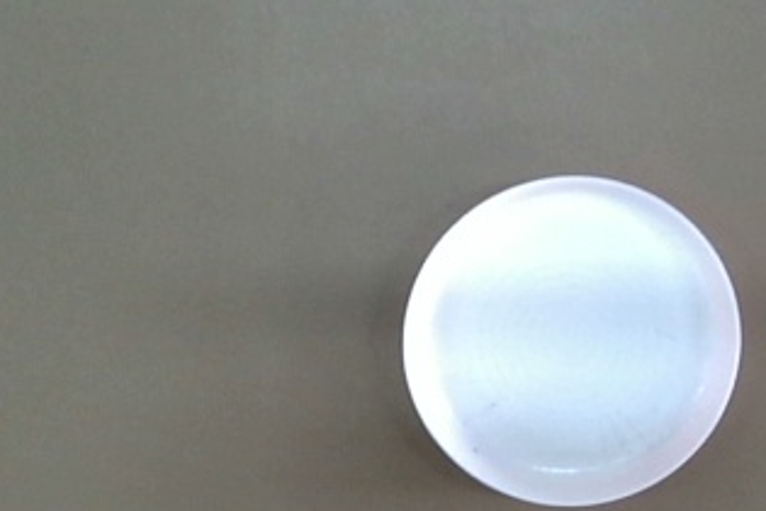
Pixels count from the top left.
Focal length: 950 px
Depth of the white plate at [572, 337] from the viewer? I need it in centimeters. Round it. 53cm
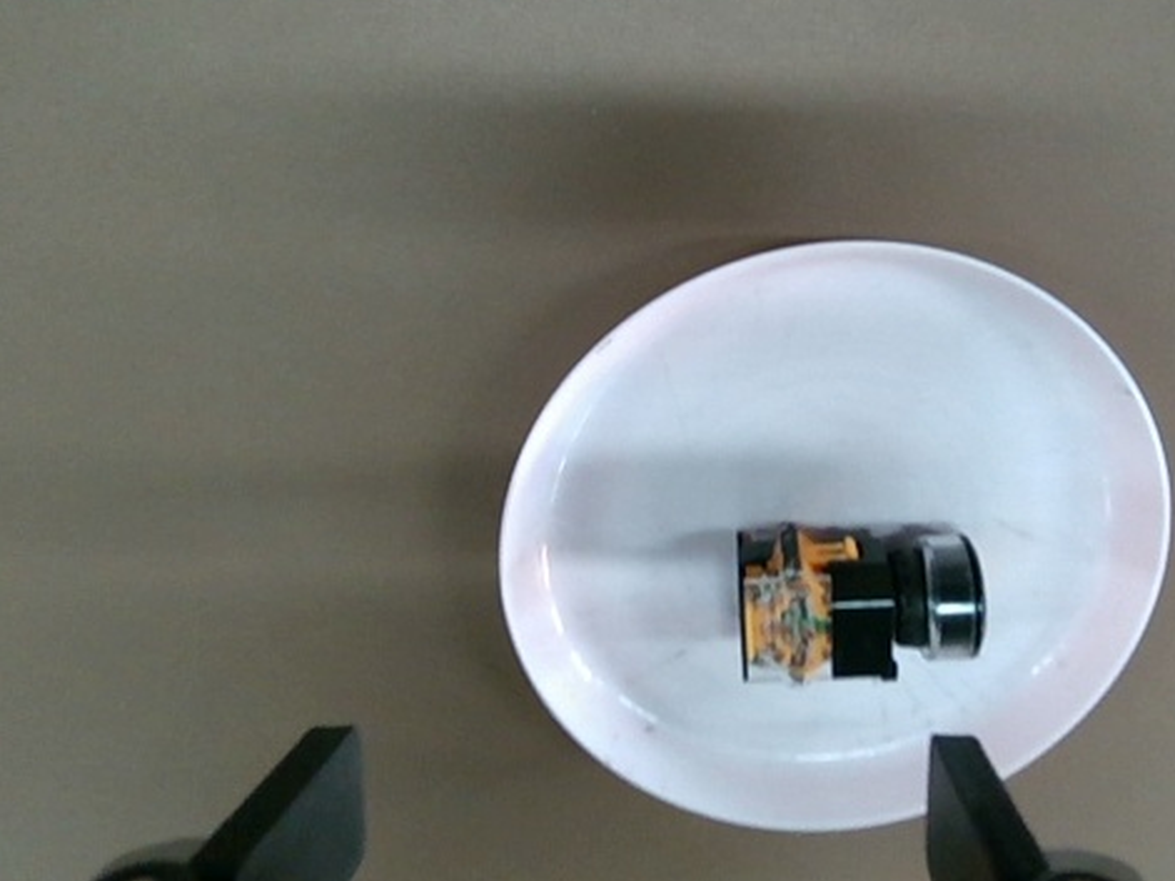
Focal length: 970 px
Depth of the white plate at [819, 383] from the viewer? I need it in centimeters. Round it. 26cm
